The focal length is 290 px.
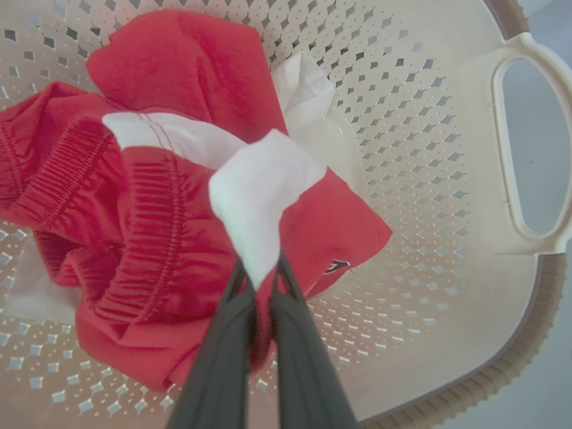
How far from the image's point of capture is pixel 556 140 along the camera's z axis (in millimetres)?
461

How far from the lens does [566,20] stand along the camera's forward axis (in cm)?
48.9

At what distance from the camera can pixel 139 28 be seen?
0.528 ft

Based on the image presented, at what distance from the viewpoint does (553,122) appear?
462 mm

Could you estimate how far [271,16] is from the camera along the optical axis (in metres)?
0.202

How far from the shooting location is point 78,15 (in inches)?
6.32

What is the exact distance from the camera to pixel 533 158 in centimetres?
43.9

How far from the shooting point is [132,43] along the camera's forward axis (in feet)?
0.525
